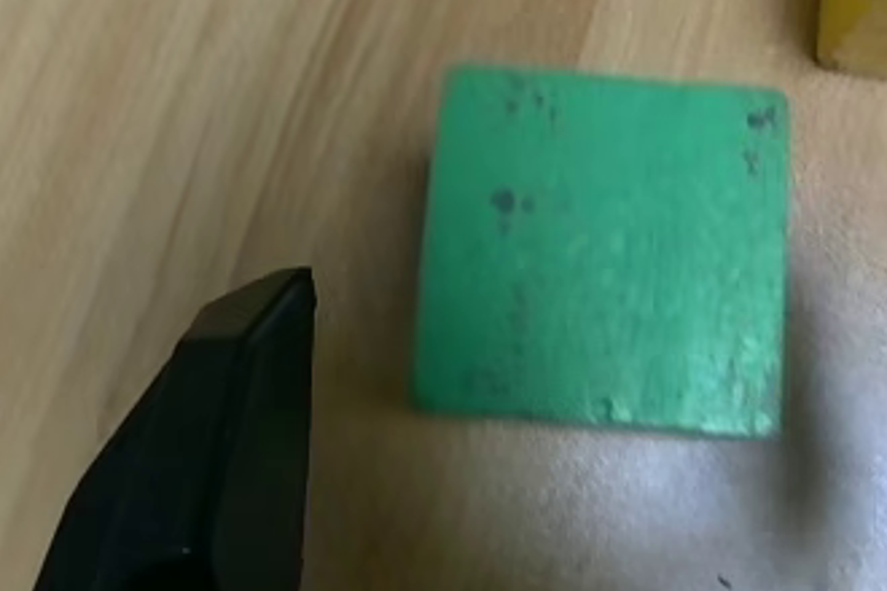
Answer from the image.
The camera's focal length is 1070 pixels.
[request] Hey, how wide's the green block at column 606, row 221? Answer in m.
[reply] 0.040 metres
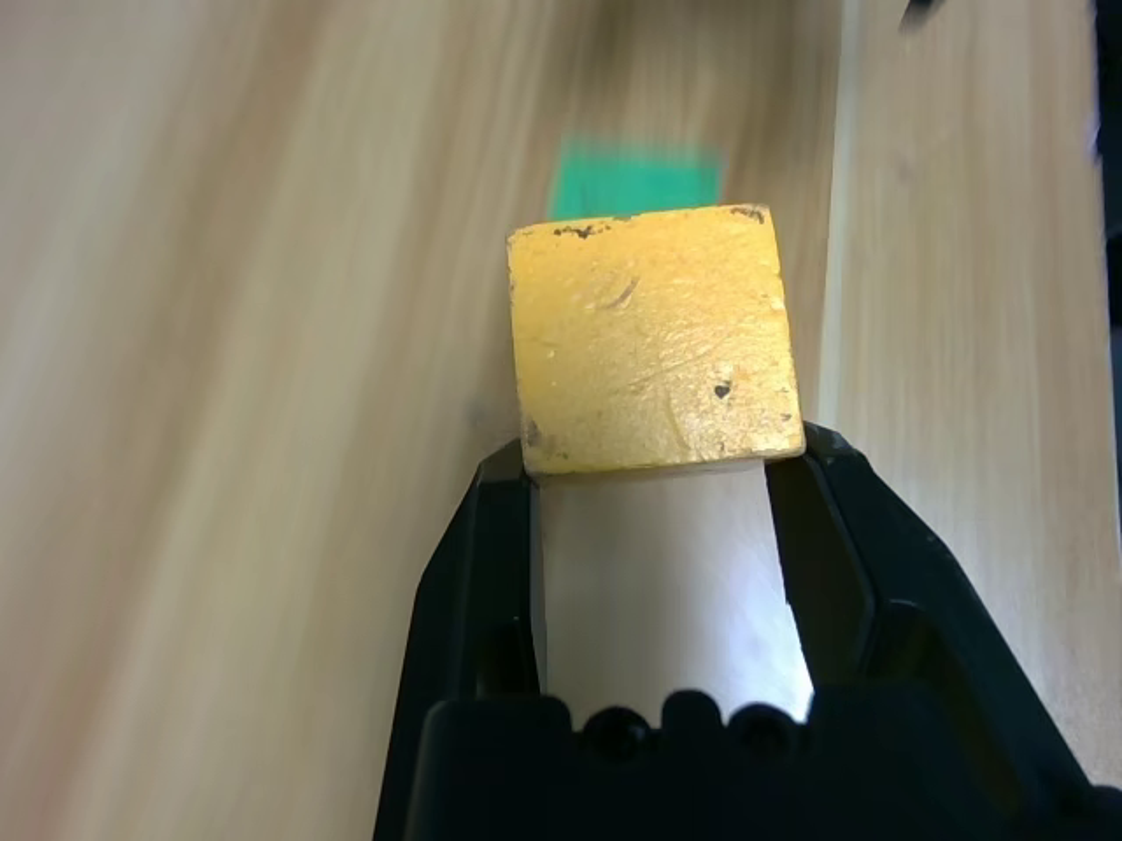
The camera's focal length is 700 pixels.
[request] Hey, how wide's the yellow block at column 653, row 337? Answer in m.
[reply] 0.042 metres
